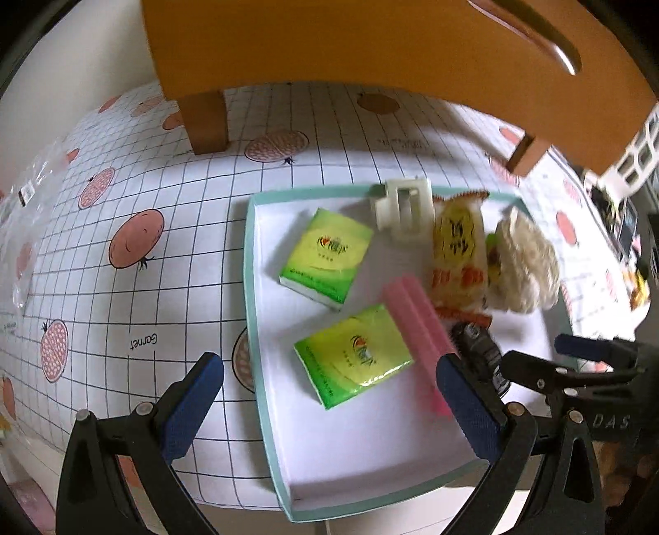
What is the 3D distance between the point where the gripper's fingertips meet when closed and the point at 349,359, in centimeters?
2.3

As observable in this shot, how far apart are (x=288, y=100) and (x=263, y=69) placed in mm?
259

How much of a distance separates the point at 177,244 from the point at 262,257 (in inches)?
3.24

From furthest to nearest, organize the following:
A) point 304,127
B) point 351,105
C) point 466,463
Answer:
point 351,105, point 304,127, point 466,463

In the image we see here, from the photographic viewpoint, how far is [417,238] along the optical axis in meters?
0.192

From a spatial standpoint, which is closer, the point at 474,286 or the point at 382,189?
the point at 474,286

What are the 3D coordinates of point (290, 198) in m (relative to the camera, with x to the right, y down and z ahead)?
(-0.031, -0.067, 0.194)

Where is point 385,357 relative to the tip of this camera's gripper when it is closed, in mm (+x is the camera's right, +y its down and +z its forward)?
(35, 11, 18)

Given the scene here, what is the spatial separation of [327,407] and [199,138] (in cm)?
27.8

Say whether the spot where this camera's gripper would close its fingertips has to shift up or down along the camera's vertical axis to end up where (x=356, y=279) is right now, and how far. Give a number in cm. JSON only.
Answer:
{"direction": "up", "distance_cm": 3.8}

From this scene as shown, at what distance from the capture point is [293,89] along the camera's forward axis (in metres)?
0.306

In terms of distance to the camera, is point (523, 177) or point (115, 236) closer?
point (115, 236)

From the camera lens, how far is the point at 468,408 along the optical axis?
74mm

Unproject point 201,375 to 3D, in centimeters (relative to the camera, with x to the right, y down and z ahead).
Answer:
(-5.0, 3.6, 8.6)

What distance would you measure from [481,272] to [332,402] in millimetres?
127

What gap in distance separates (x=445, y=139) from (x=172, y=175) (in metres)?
0.355

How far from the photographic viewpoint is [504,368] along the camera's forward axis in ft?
0.408

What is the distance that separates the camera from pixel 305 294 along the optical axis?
0.589 feet

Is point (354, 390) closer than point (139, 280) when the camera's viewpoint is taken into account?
Yes

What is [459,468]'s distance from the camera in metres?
0.131

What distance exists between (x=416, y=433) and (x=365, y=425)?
0.131 ft

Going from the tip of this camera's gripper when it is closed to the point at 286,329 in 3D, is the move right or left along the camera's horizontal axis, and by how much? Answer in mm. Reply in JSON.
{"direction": "left", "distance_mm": 29}

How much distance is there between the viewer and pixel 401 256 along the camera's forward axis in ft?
0.668

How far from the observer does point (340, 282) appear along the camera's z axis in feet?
0.544

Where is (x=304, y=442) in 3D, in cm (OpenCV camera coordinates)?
(-1.6, 10.7, 14.6)

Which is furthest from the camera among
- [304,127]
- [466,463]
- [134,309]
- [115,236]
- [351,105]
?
[351,105]

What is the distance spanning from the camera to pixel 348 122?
0.906 ft
